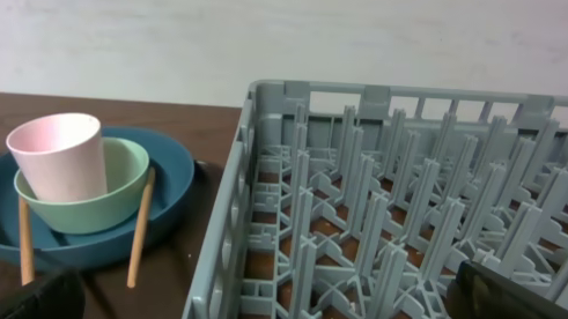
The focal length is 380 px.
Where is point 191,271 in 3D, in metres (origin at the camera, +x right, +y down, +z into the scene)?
(-0.079, 0.094, 0.313)

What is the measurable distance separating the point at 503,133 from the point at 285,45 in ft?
1.038

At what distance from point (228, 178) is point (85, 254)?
0.411ft

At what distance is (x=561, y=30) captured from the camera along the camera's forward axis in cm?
56.9

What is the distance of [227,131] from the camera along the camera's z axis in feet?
1.768

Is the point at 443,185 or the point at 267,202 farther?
the point at 443,185

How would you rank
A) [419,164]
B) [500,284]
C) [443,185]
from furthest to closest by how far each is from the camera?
[419,164] → [443,185] → [500,284]

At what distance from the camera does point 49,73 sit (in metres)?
0.594

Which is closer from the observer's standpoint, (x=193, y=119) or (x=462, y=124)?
(x=462, y=124)

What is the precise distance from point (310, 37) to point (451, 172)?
29.0cm

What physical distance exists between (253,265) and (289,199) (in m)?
0.094

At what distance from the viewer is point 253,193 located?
0.391 meters

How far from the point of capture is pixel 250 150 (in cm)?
35.7

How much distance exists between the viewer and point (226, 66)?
588 mm

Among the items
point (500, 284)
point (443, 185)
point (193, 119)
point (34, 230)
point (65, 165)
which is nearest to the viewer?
point (500, 284)

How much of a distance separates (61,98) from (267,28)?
1.194 feet

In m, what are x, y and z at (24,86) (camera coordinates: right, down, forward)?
(-0.440, -0.125, 0.606)

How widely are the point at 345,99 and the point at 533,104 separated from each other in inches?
9.77

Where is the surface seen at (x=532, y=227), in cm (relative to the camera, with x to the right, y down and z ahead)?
(17.9, 4.9, 28.0)

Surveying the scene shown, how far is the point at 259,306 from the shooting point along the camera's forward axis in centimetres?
27.5

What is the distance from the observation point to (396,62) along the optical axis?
59.0cm

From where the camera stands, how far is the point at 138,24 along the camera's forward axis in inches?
21.90

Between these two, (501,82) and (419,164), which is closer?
(419,164)
